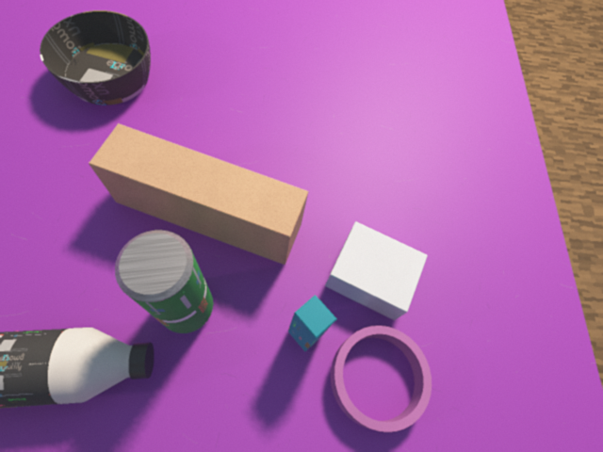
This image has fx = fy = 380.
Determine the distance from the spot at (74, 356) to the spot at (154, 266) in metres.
Roughly 0.116 meters

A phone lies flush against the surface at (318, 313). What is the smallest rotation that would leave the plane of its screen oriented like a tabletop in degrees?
Roughly 0 deg

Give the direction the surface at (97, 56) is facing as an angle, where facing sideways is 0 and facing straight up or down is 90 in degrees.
Roughly 90 deg

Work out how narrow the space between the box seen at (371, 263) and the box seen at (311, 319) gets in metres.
Roughly 0.039 meters

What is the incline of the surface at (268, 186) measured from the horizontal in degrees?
Roughly 0 deg

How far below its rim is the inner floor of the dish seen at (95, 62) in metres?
Roughly 0.041 meters

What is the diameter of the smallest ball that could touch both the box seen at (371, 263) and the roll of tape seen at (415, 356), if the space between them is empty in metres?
Roughly 0.015 meters

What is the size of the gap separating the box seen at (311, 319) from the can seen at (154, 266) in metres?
Roughly 0.078 meters

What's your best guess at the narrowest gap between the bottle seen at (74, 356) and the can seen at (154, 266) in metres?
Roughly 0.018 meters

